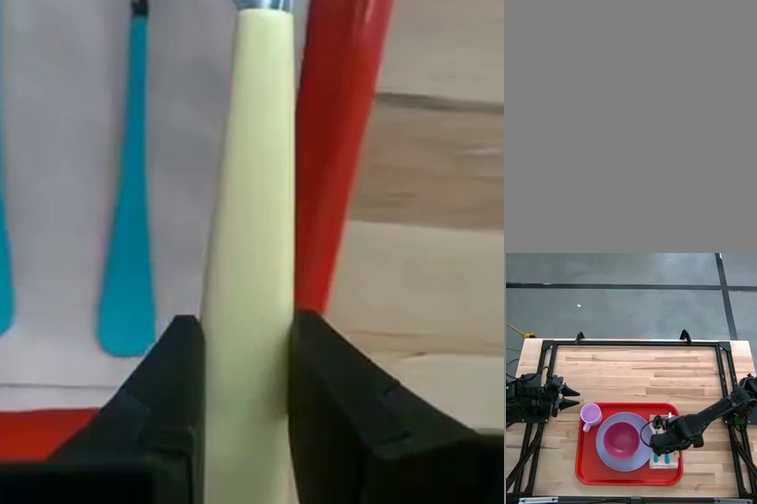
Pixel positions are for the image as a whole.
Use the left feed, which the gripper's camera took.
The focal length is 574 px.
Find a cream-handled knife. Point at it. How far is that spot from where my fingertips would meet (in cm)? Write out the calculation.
Where the fingertips would meet: pixel (238, 335), depth ≈ 10.9 cm
Cream-handled knife: pixel (253, 184), depth ≈ 9.6 cm
Ahead = object depth - fingertip depth = 9.6 - 10.9 = -1.3 cm
Right of the fingertips ≈ 0.1 cm
Down from the fingertips ≈ -2.7 cm
Distance = √(ahead² + right² + down²) = √((-1.3)² + 0.1² + (-2.7)²) = 3.0 cm
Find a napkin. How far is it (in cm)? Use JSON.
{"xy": [58, 151], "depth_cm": 17.8}
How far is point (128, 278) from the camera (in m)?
0.193
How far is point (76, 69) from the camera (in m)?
0.165
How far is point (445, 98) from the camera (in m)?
0.183
